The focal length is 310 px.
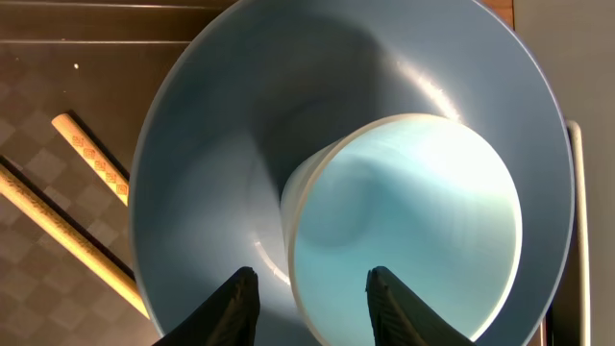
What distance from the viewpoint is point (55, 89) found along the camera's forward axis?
0.14m

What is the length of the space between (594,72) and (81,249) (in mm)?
272

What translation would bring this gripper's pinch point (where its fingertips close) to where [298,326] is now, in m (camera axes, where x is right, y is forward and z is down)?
(-0.005, 0.072, 0.049)

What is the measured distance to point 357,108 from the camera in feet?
0.57

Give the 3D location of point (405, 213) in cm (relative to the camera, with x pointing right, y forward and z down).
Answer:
(4.5, 14.7, 1.9)

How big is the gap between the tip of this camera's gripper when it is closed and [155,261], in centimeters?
6.1

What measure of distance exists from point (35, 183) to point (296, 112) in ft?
0.41

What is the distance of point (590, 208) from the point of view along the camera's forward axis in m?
0.17

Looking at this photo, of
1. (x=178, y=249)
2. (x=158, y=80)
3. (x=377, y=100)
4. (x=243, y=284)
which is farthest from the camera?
(x=377, y=100)

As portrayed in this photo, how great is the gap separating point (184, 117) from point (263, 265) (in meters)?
0.09

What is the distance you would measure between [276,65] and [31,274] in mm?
149

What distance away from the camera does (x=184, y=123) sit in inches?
4.86

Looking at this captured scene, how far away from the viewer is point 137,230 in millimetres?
109

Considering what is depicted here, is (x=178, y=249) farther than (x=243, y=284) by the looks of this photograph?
Yes

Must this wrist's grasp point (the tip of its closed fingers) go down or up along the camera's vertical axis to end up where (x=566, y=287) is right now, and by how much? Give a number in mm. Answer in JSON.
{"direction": "down", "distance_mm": 36}

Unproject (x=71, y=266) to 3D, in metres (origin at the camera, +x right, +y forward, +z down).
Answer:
(-0.112, 0.145, 0.044)

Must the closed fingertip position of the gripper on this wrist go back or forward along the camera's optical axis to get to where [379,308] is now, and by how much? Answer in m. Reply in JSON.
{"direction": "back", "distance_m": 0.021}

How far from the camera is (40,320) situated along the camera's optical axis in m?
0.14

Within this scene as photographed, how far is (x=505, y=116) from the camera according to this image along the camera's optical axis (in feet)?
0.53

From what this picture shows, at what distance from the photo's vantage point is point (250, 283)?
0.299 ft

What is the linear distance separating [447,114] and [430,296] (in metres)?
0.10

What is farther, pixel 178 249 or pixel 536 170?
pixel 536 170

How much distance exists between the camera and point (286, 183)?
0.541 feet

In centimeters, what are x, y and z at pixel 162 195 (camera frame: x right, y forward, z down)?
(-5.7, 12.1, 0.9)

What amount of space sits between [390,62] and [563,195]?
0.357 feet

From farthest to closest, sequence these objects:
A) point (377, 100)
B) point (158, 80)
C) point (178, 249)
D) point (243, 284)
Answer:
point (377, 100), point (158, 80), point (178, 249), point (243, 284)

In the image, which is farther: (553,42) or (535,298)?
(553,42)
